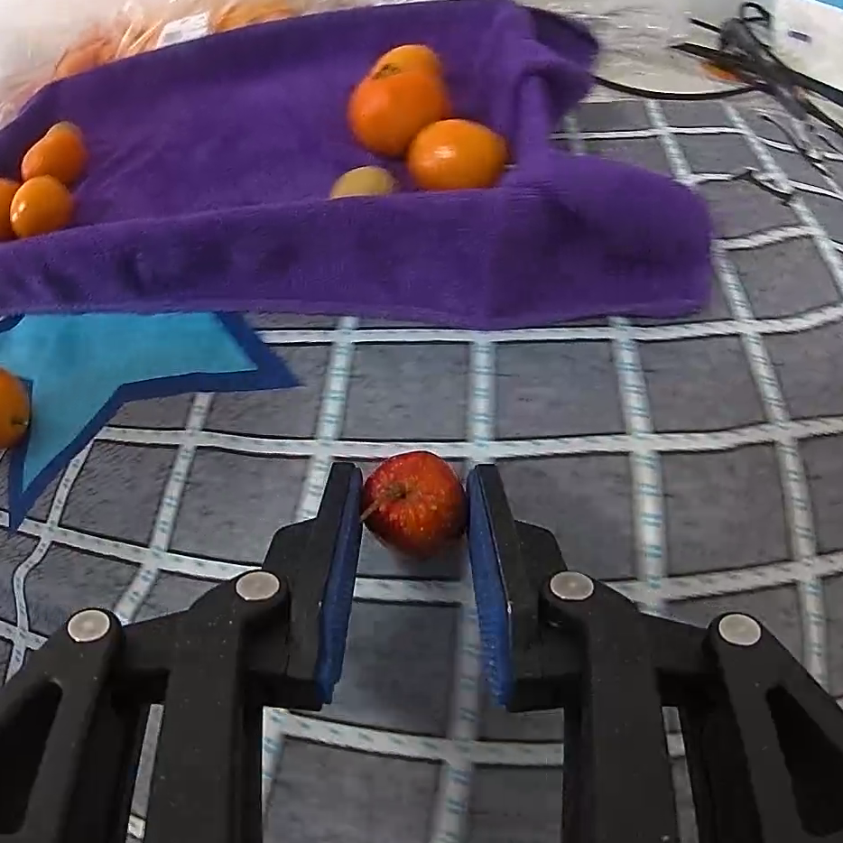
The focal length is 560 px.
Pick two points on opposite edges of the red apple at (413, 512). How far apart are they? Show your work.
True span ≈ 2.3 cm
Edge pixels: (413, 450), (413, 557)
Span in pixels = 557 - 450 = 107 px
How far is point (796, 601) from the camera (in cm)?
9.9
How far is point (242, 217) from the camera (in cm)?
16.4
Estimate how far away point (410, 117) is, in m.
0.21
